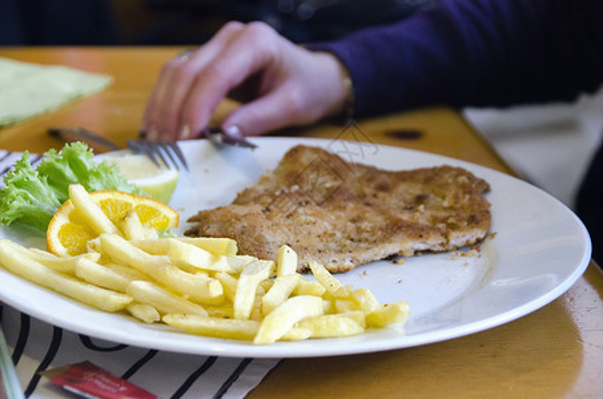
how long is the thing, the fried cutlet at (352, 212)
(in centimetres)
16.5
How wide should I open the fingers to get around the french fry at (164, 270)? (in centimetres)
1.1
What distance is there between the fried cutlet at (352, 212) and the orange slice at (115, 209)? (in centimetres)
13.1
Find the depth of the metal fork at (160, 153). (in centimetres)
64.6
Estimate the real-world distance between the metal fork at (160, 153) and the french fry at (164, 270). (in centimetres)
19.1
